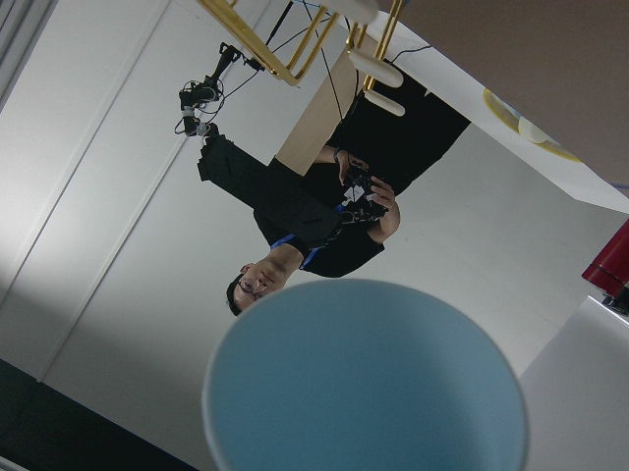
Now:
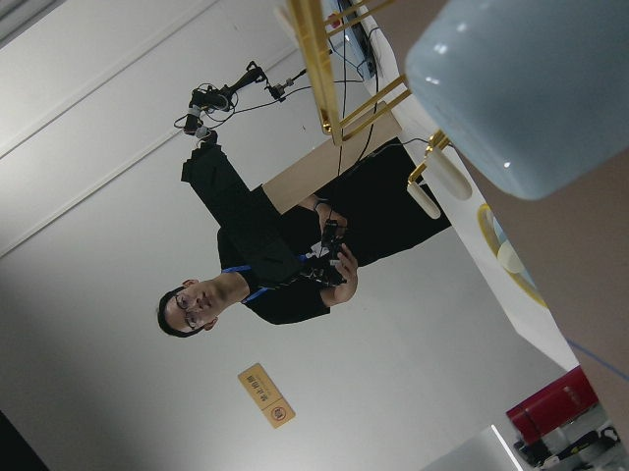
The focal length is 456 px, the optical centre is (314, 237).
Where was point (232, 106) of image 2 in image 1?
[220, 93]
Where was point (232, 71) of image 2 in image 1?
[209, 59]
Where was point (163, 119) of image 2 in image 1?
[167, 131]
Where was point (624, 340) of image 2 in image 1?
out of view
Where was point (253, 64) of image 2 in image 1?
[224, 45]
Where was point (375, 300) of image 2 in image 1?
[427, 222]
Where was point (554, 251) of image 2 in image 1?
[562, 105]
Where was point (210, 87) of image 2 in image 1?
[194, 84]
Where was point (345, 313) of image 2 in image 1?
[403, 245]
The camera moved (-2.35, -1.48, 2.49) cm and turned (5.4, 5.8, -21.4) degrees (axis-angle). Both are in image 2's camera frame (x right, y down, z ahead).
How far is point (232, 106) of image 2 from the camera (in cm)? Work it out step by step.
Match in image 1: (220, 93)
Lens distortion: small
With the camera's turn undone = (220, 93) rotated by (-5.4, -5.8, 21.4) degrees = (227, 103)
Shift in x = 227 - 232 = -5 px, too small to triangulate
Estimated depth ≈ 137.0 cm
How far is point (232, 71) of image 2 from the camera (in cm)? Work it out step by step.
Match in image 1: (209, 59)
Lens distortion: small
With the camera's turn undone = (209, 59) rotated by (-5.4, -5.8, 21.4) degrees = (229, 69)
Shift in x = 229 - 232 = -3 px, too small to triangulate
Estimated depth ≈ 244.2 cm
